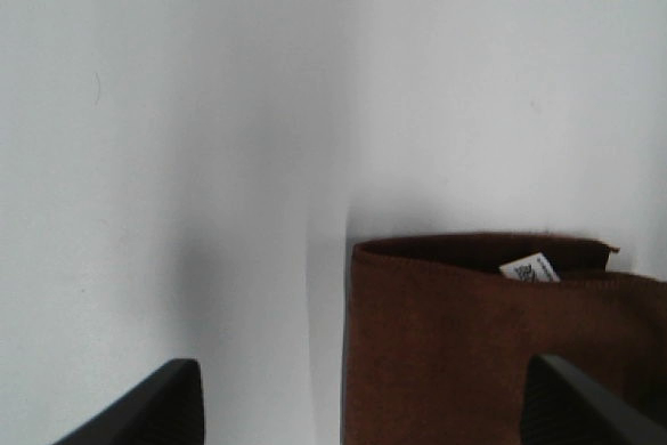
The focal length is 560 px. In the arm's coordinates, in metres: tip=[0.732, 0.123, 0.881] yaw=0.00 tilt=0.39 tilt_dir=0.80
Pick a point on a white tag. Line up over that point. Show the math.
White tag: at (530, 268)
Where the gripper would land: (266, 285)
Error right in the image ≈ 0.129 m
Error up in the image ≈ 0.009 m
Image right, in the arm's axes = (cos(yaw), sin(yaw)) = (cos(0.00), sin(0.00)) = (1.000, 0.000)
Image up, in the arm's axes = (-sin(yaw), cos(yaw)) = (0.000, 1.000)
Move = error right * image right + error up * image up = 0.129 * (1.000, 0.000) + 0.009 * (0.000, 1.000) = (0.129, 0.009) m
Goal = tip + move = (0.732, 0.123) + (0.129, 0.009) = (0.861, 0.132) m
Distance to move = sqrt(0.129^2 + 0.009^2) = 0.129 m
Lined up before the move (within 0.02 m)? 0.129 >= 0.02, so no
